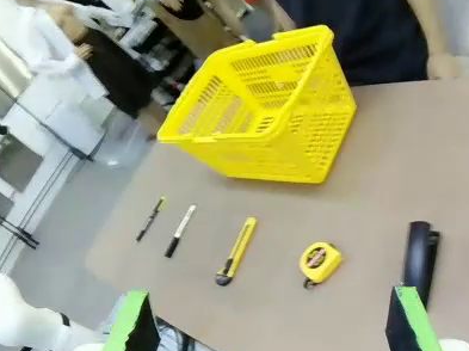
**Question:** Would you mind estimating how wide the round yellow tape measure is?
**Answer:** 6.2 centimetres

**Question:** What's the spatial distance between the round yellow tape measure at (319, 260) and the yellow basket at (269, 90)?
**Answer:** Looks like 44.9 centimetres.

